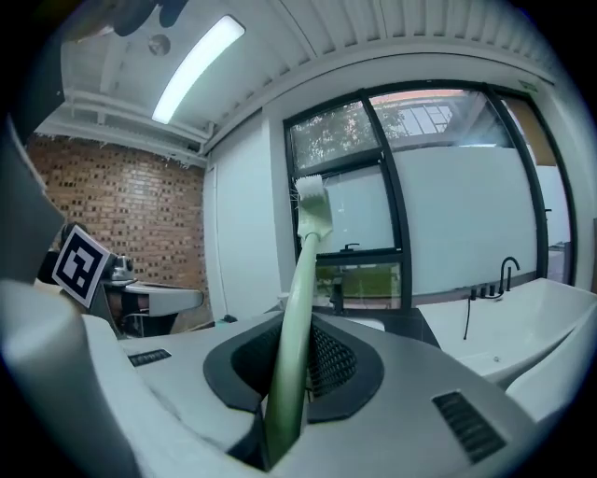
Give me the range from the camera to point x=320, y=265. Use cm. 138.9 cm.
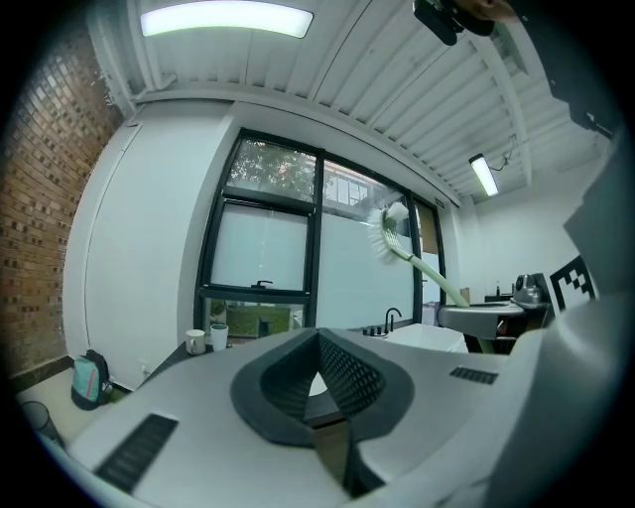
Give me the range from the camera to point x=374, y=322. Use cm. 183.0 cm.
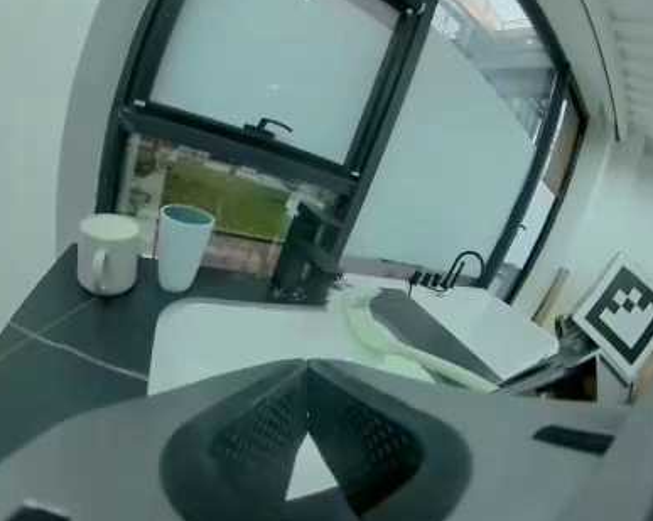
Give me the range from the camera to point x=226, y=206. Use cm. 100.0 cm.
